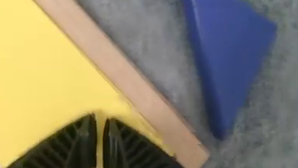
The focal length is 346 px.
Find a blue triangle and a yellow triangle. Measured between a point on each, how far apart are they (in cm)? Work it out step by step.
Blue triangle: at (225, 47), depth: about 13.1 cm
Yellow triangle: at (40, 70), depth: about 12.1 cm
Gap across the image: about 6.8 cm
Depth gap = 13.1 - 12.1 = 1.0 cm
Straight-line distance = sqrt(gap across the image^2 + depth gap^2) = sqrt(6.8^2 + 1.0^2) = 6.9 cm
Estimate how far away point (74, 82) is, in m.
0.123
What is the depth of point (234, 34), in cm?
13.1
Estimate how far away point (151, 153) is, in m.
0.109
